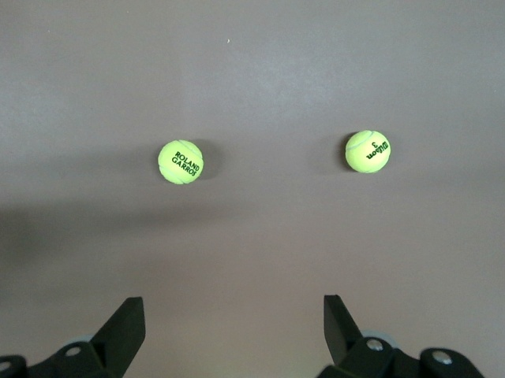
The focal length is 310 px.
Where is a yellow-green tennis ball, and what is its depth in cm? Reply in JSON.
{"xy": [179, 159], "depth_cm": 44.5}
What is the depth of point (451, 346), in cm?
64.2
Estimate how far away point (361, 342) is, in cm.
10.7
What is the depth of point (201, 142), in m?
0.501
